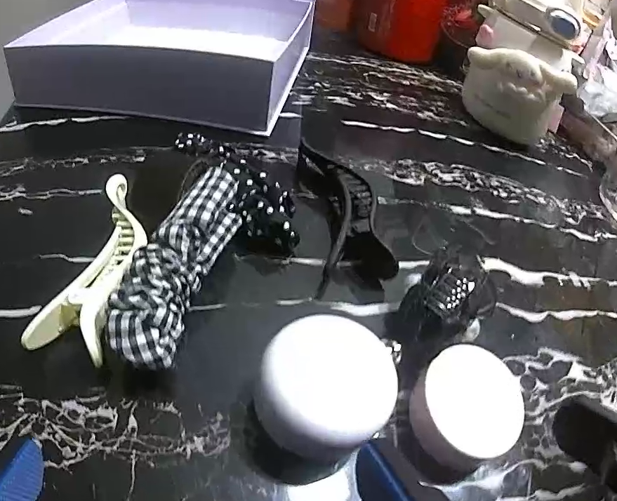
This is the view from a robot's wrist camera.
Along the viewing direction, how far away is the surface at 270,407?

The camera sees the surface at 270,407 at a depth of 13.3 cm.

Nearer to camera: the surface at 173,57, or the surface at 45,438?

Comparing the surface at 173,57 with the surface at 45,438, the nearer to the camera is the surface at 45,438.

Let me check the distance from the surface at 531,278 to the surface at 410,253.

A string stretched from the surface at 531,278 to the surface at 410,253 would measure 9.2 cm.

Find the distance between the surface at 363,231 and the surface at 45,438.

Taking depth into account, the surface at 363,231 and the surface at 45,438 are 17.3 cm apart.

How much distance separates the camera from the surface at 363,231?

From the viewpoint of this photo, the surface at 363,231 is 21.6 cm away.

